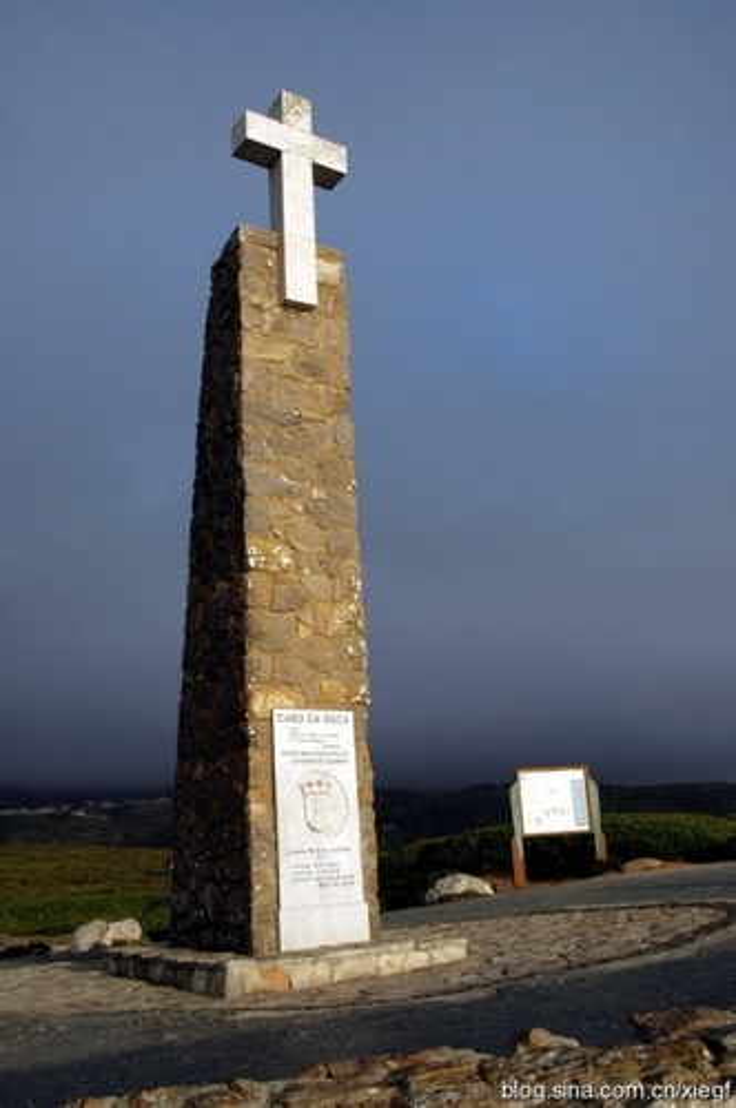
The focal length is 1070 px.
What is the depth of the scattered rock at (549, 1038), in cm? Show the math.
Edge pixels: (511, 1042), (578, 1041)
Actual size ≈ 24.5 cm
Apparent size = √((578 - 511)² + (1042 - 1041)²) = 67 px
Distance = focal length · actual size / apparent size = 1070 · 24.5 / 67 = 391.3 cm
